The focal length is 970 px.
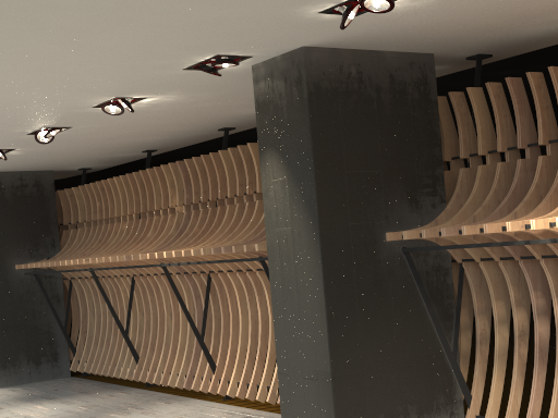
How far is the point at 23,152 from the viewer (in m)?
10.8

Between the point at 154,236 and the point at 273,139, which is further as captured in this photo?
the point at 154,236

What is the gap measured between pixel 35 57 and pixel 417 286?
2.87 meters

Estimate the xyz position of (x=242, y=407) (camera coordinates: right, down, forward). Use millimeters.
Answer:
(-349, 1909, 9228)

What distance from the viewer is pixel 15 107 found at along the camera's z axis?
7.65m

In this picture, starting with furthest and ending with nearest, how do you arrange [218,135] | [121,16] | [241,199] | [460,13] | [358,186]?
[218,135] → [241,199] → [358,186] → [460,13] → [121,16]

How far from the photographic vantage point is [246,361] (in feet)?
30.6

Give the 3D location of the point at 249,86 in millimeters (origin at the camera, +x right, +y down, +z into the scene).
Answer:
(-230, -949, 7546)

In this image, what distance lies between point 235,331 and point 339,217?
378 centimetres

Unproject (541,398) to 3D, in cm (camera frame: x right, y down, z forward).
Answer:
(173, 126, 630)

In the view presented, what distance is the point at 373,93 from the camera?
6.45 m

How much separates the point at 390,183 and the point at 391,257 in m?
0.50

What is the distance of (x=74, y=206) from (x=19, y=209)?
72 centimetres

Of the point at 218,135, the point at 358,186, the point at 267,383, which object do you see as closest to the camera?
the point at 358,186

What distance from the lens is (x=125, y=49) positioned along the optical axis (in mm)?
5853

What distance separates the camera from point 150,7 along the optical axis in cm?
490

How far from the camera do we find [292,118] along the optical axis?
6304mm

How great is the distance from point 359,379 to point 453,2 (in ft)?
8.03

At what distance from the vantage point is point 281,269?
6503 mm

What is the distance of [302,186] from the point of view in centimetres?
625

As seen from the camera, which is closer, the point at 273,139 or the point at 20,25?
the point at 20,25

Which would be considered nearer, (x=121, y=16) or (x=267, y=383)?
(x=121, y=16)

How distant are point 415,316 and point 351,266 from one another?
0.64 metres
